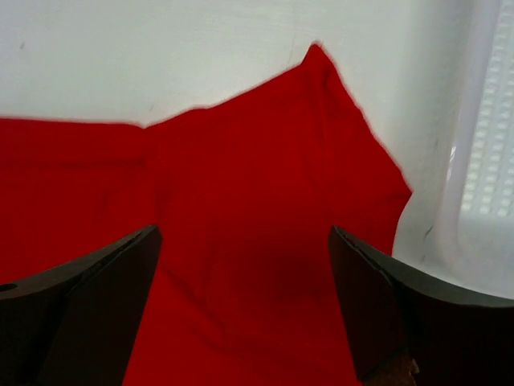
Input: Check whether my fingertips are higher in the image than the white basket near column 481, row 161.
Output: No.
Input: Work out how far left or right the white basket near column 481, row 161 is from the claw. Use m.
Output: From here, 0.207 m to the right.
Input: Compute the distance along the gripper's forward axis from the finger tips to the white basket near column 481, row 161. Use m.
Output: 0.121 m from the fingertips.
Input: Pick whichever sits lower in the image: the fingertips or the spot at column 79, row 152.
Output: The fingertips are lower in the image.
